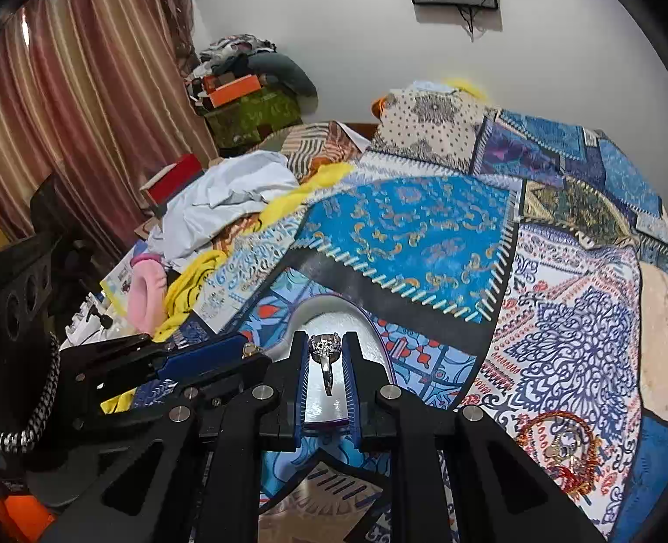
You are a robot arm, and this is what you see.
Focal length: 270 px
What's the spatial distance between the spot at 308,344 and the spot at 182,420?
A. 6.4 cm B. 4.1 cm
A. 6.4 cm
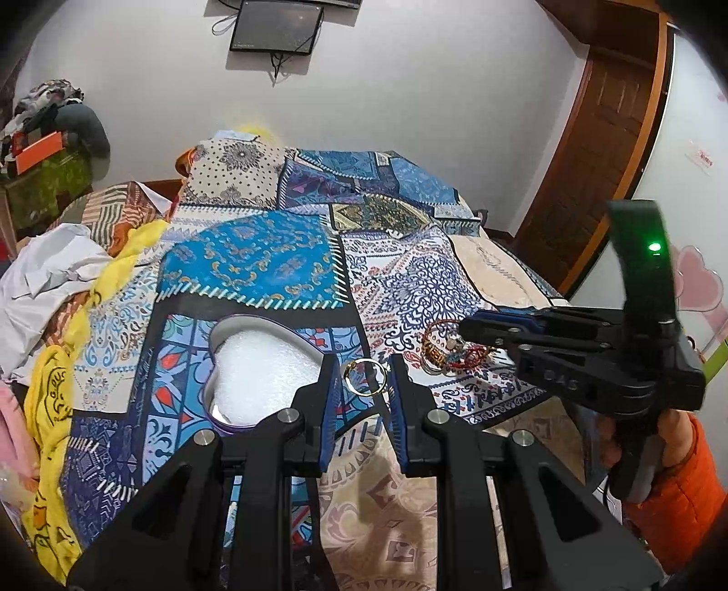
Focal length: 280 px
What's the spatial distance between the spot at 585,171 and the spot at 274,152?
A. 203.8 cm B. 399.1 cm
A. 203.8 cm
